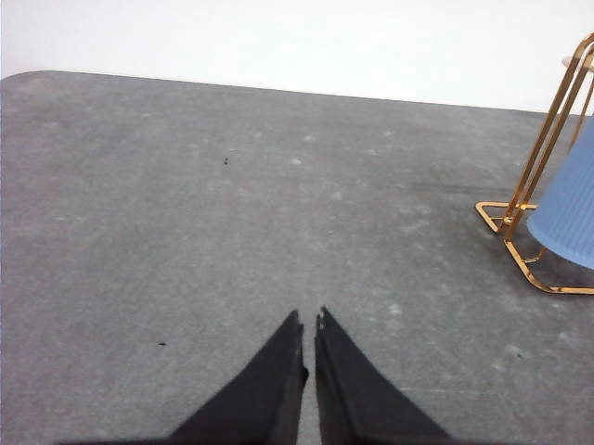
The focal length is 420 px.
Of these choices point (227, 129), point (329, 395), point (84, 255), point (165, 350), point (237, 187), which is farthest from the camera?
point (227, 129)

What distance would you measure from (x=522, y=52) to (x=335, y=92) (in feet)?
0.984

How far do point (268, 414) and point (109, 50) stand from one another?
2.388 ft

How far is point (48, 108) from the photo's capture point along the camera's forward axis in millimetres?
538

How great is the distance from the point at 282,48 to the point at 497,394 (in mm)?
581

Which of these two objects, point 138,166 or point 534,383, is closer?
point 534,383

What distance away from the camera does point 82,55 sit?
26.19 inches

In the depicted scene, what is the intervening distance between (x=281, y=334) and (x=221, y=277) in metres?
0.204

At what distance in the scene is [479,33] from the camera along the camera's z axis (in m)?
0.654

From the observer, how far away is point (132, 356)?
9.46 inches

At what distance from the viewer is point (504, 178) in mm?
489

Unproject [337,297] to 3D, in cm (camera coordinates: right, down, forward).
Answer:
(2.0, 5.3, 29.7)

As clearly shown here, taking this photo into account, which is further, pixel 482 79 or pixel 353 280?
pixel 482 79

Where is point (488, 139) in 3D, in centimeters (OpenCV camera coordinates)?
(25.1, -11.5, 59.1)

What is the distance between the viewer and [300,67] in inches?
26.74

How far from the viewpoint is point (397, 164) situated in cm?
49.6

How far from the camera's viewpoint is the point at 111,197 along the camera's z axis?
1.236 ft

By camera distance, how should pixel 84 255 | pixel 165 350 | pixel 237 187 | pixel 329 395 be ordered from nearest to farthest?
pixel 329 395 → pixel 165 350 → pixel 84 255 → pixel 237 187

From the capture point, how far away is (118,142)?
47.5 centimetres

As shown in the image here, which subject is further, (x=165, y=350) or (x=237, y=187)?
(x=237, y=187)

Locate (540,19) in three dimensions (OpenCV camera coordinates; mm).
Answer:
(352, -307, 643)

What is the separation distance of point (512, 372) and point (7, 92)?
679 millimetres
